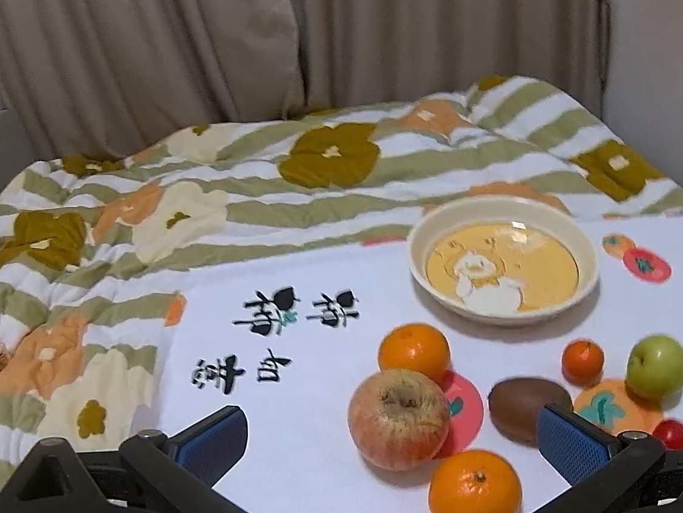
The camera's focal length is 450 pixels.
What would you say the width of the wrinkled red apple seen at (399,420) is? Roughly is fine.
Just about 3 inches.
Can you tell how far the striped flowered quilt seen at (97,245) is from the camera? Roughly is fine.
Approximately 37 inches.
